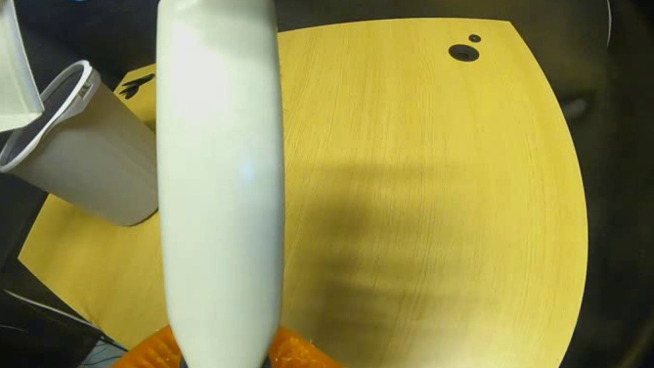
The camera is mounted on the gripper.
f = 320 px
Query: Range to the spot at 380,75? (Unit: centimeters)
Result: approx. 52 cm
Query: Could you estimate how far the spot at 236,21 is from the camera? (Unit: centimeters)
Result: approx. 8 cm
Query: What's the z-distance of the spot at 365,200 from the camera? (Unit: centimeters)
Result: approx. 39 cm
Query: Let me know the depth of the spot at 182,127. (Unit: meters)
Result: approx. 0.08 m
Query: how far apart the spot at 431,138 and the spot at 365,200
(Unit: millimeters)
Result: approx. 140 mm
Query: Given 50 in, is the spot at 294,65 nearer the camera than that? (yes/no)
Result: yes
